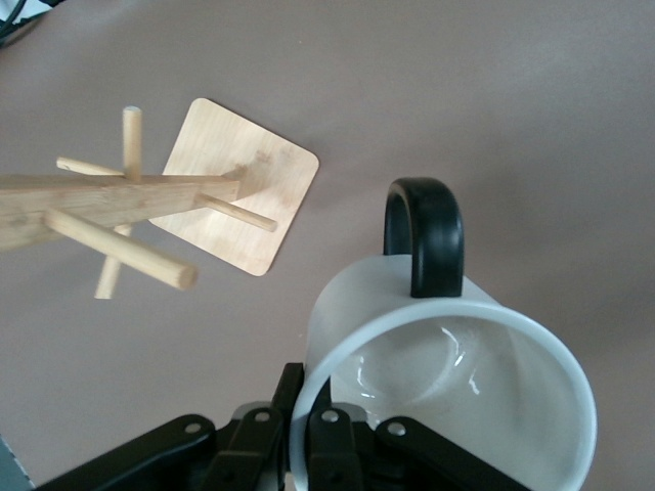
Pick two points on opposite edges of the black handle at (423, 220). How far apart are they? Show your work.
Actual size: about 3.9 cm
Edges: (423, 178), (423, 297)
Apparent size = 297 - 178 = 119 px
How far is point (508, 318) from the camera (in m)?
0.113
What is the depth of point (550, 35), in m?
0.422
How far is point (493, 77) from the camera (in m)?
0.433
